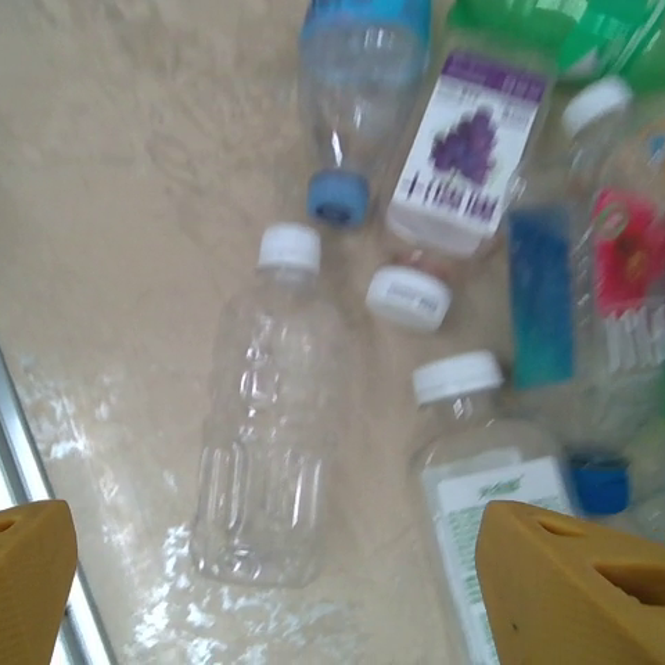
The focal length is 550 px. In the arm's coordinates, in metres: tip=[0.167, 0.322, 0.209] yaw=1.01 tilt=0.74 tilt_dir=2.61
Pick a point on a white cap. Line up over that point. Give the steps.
White cap: at (467, 373)
Going straight down, the gripper lands at: (289, 497)
Offset right in the picture ≈ 0.081 m
Offset up in the picture ≈ 0.055 m
Picture right, in the arm's axes = (cos(yaw), sin(yaw)) = (cos(1.01), sin(1.01)) = (0.532, 0.847)
Picture up, in the arm's axes = (-sin(yaw), cos(yaw)) = (-0.847, 0.532)
Move = offset right × picture right + offset up × picture up = 0.081 × (0.532, 0.847) + 0.055 × (-0.847, 0.532) = (-0.003, 0.098) m
New position = tip + move = (0.167, 0.322) + (-0.003, 0.098) = (0.164, 0.420) m
Distance to move = √((-0.003)² + 0.098²) = 0.098 m
Lined up before the move (within 0.02 m)? 0.098 ≥ 0.02, so no
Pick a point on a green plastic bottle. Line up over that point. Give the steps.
Green plastic bottle: at (658, 45)
Going straight down, the gripper lands at: (289, 497)
Offset right in the picture ≈ 0.187 m
Offset up in the picture ≈ 0.217 m
Picture right, in the arm's axes = (cos(yaw), sin(yaw)) = (cos(1.01), sin(1.01)) = (0.532, 0.847)
Picture up, in the arm's axes = (-sin(yaw), cos(yaw)) = (-0.847, 0.532)
Move = offset right × picture right + offset up × picture up = 0.187 × (0.532, 0.847) + 0.217 × (-0.847, 0.532) = (-0.084, 0.274) m
New position = tip + move = (0.167, 0.322) + (-0.084, 0.274) = (0.083, 0.596) m
Distance to move = √((-0.084)² + 0.274²) = 0.287 m
Lined up before the move (within 0.02 m)? 0.287 ≥ 0.02, so no
